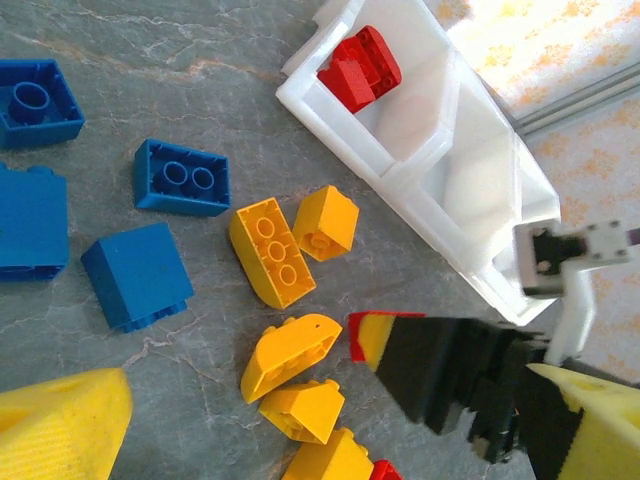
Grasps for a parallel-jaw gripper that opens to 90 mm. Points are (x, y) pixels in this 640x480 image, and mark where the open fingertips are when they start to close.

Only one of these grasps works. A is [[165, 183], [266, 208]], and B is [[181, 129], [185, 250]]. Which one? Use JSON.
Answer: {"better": "B", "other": "finger_hits_object"}

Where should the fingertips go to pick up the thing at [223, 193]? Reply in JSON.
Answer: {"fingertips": [[179, 134], [183, 244]]}

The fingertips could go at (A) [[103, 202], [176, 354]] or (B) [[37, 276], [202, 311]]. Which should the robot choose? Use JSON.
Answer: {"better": "A", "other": "blocked"}

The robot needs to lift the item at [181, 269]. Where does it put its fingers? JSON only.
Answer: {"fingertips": [[91, 362], [166, 214]]}

